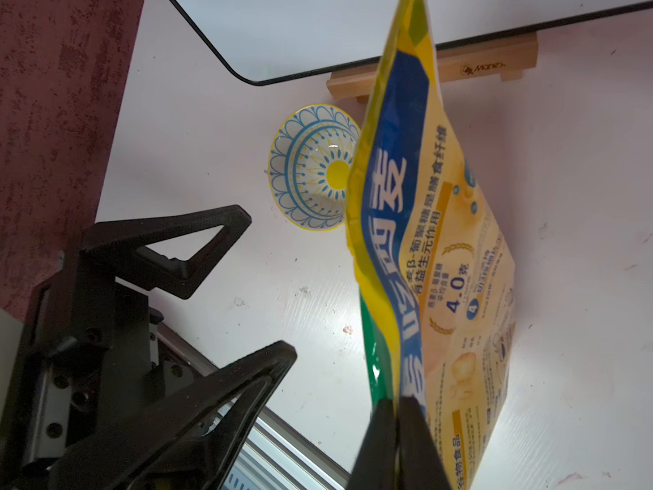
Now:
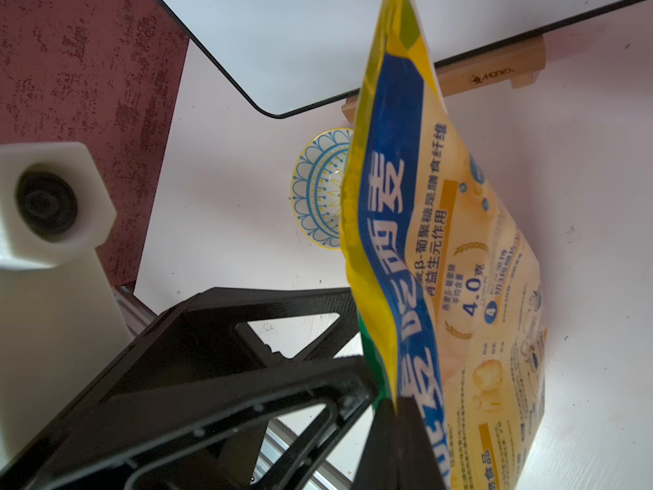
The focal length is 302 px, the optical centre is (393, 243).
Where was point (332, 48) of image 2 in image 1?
[320, 17]
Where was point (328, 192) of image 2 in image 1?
[307, 169]
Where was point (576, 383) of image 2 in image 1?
[536, 367]
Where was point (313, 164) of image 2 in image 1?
[293, 139]
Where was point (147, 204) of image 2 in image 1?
[100, 162]
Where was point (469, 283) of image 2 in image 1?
[453, 282]
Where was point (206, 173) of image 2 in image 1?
[171, 134]
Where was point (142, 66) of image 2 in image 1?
[90, 2]
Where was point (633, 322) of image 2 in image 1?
[590, 315]
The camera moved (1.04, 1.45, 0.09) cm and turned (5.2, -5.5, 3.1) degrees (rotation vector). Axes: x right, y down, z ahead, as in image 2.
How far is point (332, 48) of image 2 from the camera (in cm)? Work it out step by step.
Match in image 1: (320, 17)
Lens distortion: small, but non-square pixels can throw off triangulation
Depth by eye: about 27.8 cm
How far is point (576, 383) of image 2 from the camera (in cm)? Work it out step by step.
Match in image 1: (536, 367)
Lens distortion: small, but non-square pixels can throw off triangulation
Depth by eye: about 28.2 cm
